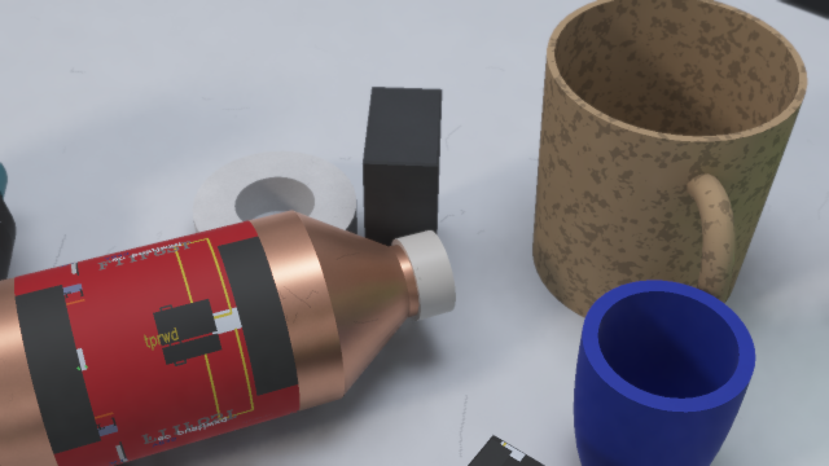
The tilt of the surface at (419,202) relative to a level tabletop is 90 degrees.
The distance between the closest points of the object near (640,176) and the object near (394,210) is 3.6cm.
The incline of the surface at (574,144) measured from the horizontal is 88 degrees.
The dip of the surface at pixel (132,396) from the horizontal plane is 64 degrees.
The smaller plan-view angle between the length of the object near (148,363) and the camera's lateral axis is 21 degrees.
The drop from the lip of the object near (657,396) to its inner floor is 5.5cm.
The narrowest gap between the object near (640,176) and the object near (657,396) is 0.4cm.
